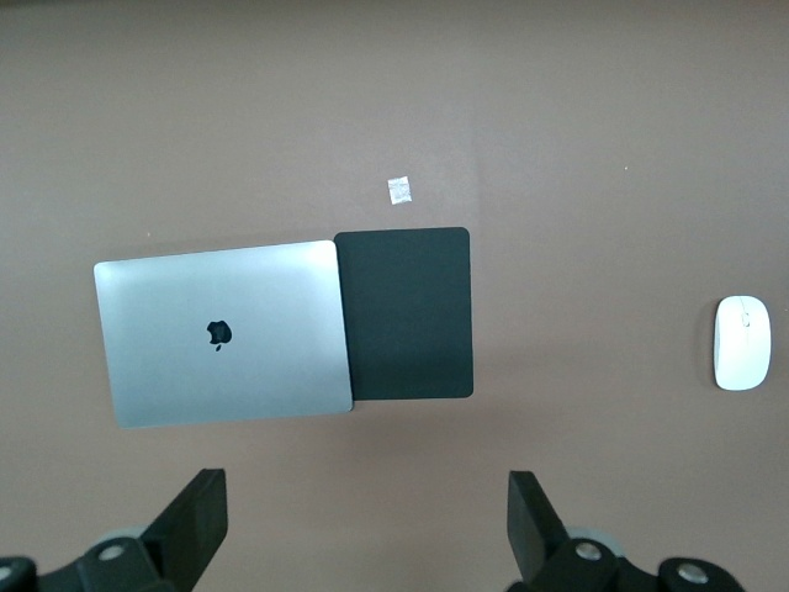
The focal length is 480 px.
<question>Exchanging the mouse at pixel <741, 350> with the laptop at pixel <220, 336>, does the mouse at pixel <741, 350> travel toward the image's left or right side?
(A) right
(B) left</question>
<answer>(B)</answer>
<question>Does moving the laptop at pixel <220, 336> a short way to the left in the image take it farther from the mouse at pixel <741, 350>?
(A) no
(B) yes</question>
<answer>(B)</answer>
